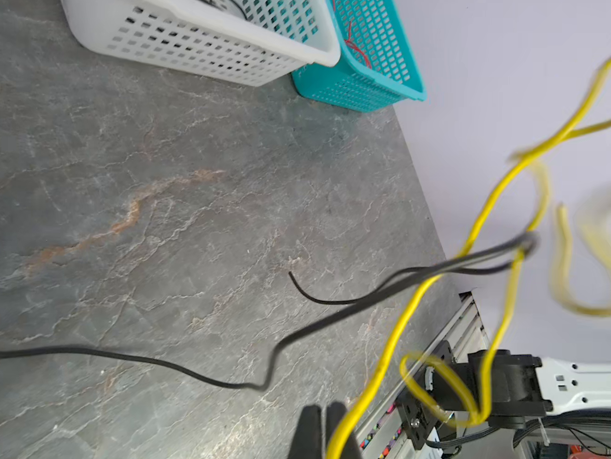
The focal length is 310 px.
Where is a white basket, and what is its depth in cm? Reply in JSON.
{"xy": [131, 16], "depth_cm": 21.8}
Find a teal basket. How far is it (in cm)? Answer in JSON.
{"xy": [352, 86], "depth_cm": 44.0}
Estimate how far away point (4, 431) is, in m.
0.17
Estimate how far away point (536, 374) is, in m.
0.39
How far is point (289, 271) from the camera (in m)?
0.35
